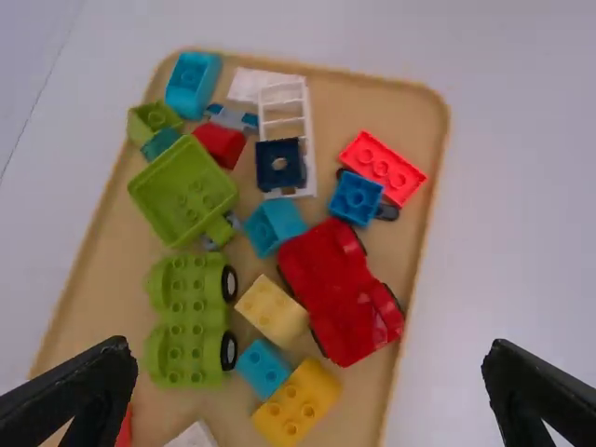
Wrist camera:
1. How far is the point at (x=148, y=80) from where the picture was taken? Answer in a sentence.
As far as I can tell, the point at (x=148, y=80) is 33.3 cm from the camera.
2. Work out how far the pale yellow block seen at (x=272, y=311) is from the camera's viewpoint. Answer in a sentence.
From the viewpoint of this photo, the pale yellow block seen at (x=272, y=311) is 25.4 cm away.
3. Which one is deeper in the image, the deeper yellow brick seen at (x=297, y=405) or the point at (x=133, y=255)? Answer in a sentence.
Comparing the deeper yellow brick seen at (x=297, y=405) and the point at (x=133, y=255), the more distant object is the point at (x=133, y=255).
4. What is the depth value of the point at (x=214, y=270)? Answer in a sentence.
The distance between the lens and the point at (x=214, y=270) is 26.1 cm.
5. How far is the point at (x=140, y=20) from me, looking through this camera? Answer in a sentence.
Relative to the camera, the point at (x=140, y=20) sits at a depth of 35.3 cm.
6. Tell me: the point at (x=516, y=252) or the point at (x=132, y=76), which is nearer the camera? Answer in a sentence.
Checking the point at (x=516, y=252) against the point at (x=132, y=76), the one with less depth is the point at (x=516, y=252).
